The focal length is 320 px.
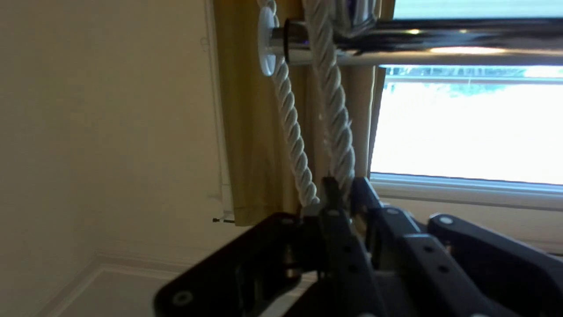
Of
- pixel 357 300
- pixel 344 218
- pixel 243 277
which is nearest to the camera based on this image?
pixel 357 300

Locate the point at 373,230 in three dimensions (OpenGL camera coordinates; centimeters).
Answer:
(3.5, -2.8, -12.8)

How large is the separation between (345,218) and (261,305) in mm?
43

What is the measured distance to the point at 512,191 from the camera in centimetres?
118.2

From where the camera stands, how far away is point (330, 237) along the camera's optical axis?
0.337ft

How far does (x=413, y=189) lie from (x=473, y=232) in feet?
3.980

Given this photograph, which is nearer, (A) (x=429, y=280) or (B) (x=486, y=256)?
(A) (x=429, y=280)

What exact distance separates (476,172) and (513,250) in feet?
4.347

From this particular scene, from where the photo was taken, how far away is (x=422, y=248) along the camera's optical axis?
0.316 ft

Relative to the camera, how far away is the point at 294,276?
123 millimetres

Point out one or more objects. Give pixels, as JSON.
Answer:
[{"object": "white cord", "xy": [336, 101]}, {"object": "silver top rail", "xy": [462, 46]}]

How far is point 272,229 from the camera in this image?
0.113m

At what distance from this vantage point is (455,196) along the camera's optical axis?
4.002 feet

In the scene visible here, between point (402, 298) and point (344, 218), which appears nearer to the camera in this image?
point (402, 298)

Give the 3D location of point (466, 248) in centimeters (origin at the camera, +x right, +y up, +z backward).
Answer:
(6.2, -3.0, -10.9)

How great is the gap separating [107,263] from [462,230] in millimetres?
1819

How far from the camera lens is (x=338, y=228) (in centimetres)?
11.1

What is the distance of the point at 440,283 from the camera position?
8.1cm
